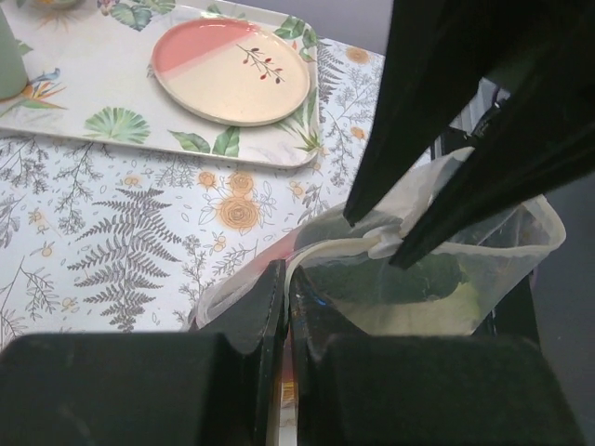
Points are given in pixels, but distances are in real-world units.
The segment joining point <42, 294> and point <216, 54> has a length of three hundred sixty-seven millimetres.
Checking point <372, 98> against point <457, 84>, the one with less depth is point <457, 84>.
Along the camera's viewing axis, point <86, 232> is three hundred fifty-nine millimetres out.
The distance of point <457, 84> from point <431, 131> is about eighteen millimetres.
The z-distance from the camera to point <42, 294> is three hundred twenty-three millimetres.
